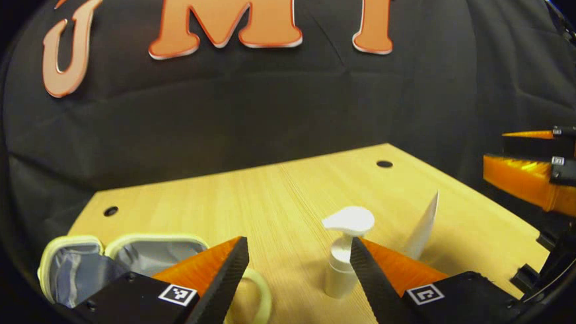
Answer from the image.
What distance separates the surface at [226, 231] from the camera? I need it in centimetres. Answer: 41.9cm
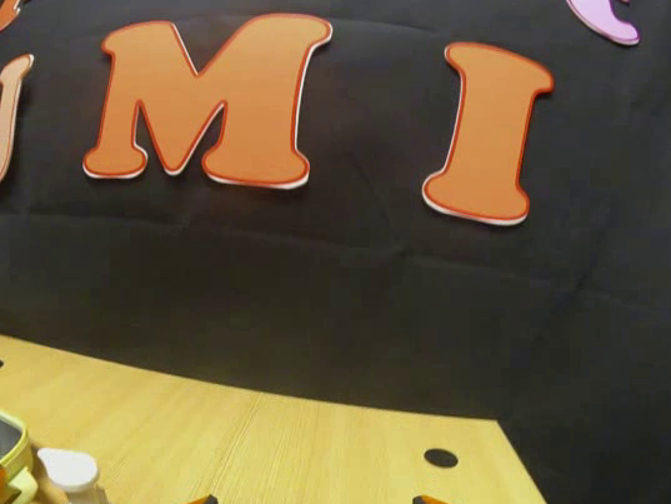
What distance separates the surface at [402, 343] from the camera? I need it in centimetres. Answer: 54.6cm
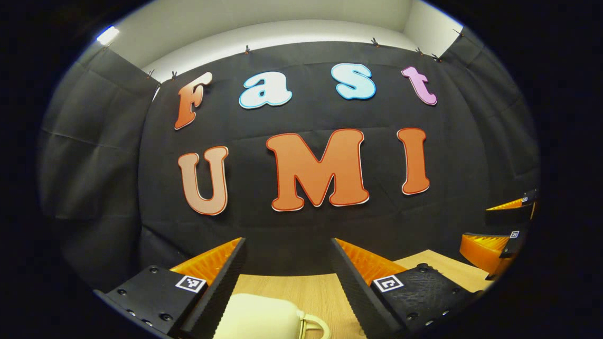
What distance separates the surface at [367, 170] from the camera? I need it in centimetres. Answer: 62.3cm
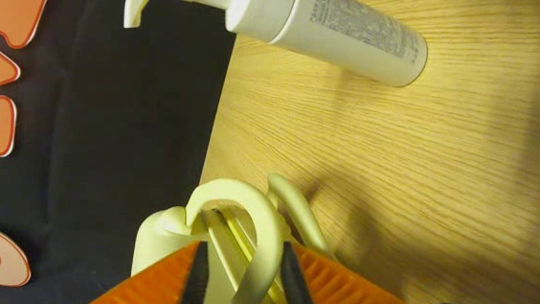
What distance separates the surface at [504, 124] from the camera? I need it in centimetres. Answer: 13.4cm
